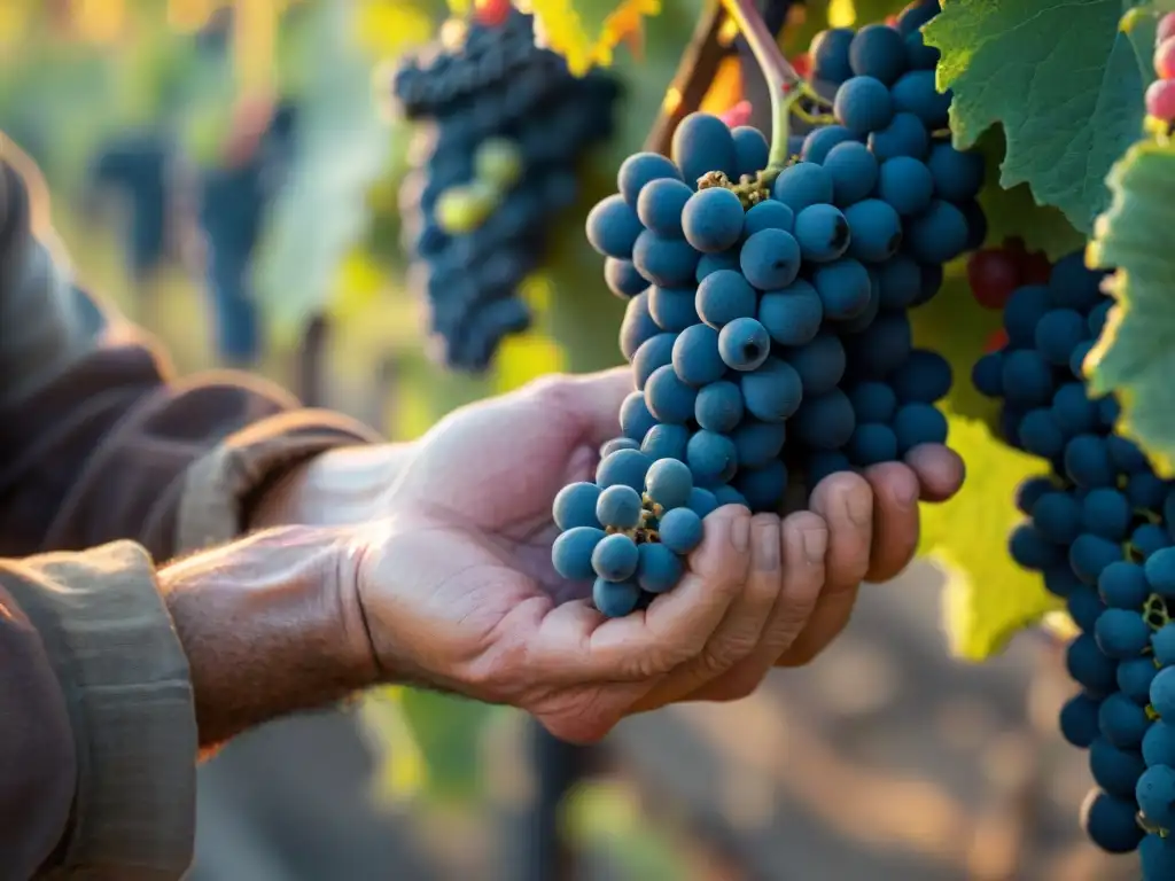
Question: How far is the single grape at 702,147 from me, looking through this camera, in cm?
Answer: 53.7 centimetres

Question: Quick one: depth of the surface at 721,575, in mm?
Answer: 522 millimetres

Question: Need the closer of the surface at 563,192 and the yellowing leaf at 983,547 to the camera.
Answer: the yellowing leaf at 983,547

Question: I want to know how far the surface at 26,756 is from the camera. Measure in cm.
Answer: 55.5 centimetres

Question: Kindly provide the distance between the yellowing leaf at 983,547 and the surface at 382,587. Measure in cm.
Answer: 19.3 centimetres

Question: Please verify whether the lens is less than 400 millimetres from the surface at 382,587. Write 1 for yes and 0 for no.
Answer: 0

